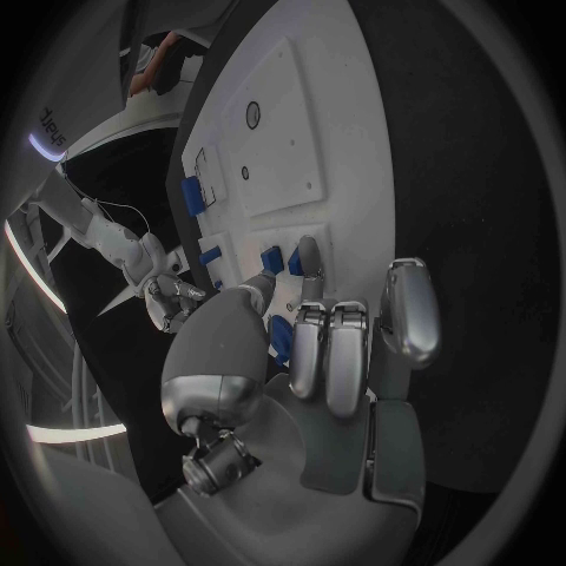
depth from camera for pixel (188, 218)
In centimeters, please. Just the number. 40.7
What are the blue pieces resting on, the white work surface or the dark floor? The white work surface
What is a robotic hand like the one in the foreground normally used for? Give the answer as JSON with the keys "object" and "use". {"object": "robotic hand", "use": "grasping and handling objects"}
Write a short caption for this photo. Robot hand reaching over blue pieces on a white table
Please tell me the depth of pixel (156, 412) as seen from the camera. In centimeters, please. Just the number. 95.2
